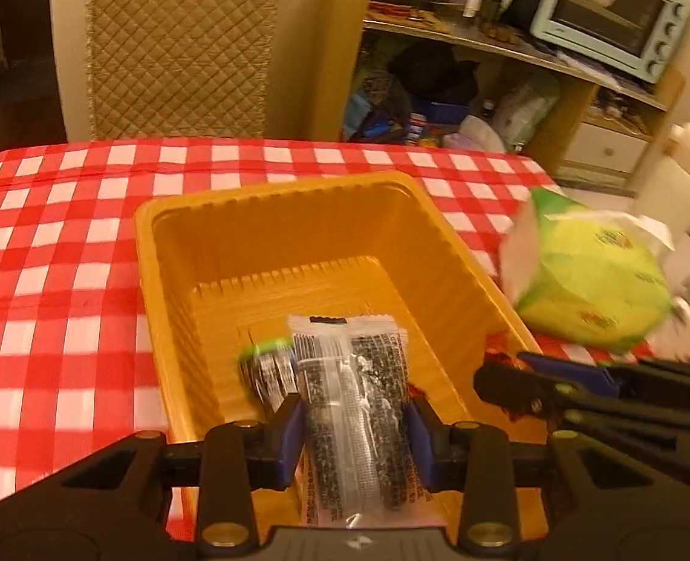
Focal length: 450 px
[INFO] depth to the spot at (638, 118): 102 cm.
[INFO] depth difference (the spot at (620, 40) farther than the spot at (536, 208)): 53 cm.
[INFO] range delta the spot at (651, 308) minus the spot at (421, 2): -56 cm.
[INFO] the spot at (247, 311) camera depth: 32 cm.
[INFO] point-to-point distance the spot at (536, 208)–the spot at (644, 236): 10 cm.
